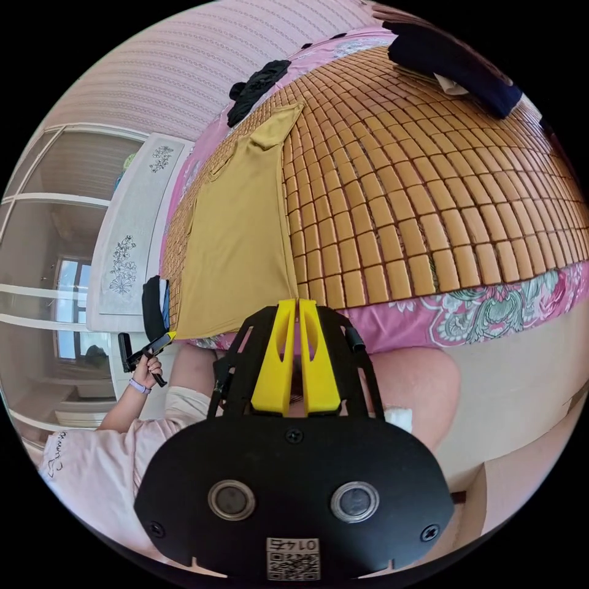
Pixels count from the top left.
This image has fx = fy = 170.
<question>Determine whether the surface at (365, 325) is located at a distance greater than 10 centimetres from the camera. Answer yes or no.</question>
<answer>yes</answer>
<question>Assess if the surface at (275, 382) is at a larger distance from the camera than the surface at (262, 206). Answer yes or no.</question>
<answer>no</answer>
<question>What depth would a depth sensor at the camera report for the surface at (322, 151)?</question>
<answer>22.6 centimetres</answer>
